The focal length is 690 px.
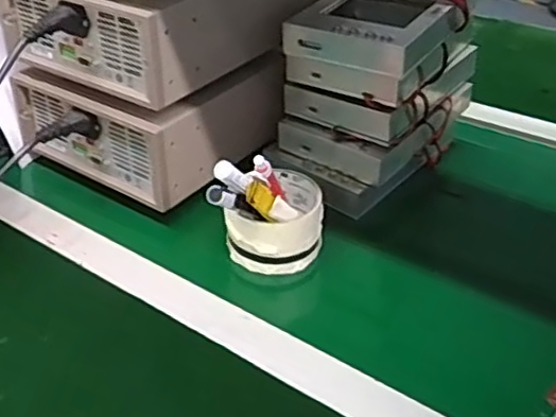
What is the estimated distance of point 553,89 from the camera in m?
0.96

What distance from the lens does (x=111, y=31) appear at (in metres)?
0.60

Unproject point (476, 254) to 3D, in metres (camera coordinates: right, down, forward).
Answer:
(0.205, 0.046, 0.730)

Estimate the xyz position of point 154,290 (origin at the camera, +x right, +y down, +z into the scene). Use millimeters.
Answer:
(-107, 70, 603)

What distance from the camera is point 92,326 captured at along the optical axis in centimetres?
55.9

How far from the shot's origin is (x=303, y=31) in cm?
64.1

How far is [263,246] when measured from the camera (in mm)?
600

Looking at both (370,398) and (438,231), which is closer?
(370,398)

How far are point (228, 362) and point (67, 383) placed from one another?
11.8 cm

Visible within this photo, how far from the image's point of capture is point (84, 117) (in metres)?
0.67

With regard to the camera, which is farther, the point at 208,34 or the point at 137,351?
the point at 208,34

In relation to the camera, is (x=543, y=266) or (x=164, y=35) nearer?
(x=164, y=35)

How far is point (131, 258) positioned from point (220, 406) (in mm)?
206

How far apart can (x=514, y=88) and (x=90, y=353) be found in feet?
2.21

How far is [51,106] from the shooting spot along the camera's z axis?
71.4 cm

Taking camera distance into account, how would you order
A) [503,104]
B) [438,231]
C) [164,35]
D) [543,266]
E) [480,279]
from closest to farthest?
[164,35], [543,266], [480,279], [438,231], [503,104]

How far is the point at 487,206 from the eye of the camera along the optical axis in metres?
0.74

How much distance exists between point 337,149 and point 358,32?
129 millimetres

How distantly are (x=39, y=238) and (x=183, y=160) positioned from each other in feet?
0.52

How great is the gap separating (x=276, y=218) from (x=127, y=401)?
18.6cm

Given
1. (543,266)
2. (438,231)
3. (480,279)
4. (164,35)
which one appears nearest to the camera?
(164,35)

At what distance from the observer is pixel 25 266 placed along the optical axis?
62.4 centimetres

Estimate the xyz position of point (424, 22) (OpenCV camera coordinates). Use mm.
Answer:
(138, -175, 640)
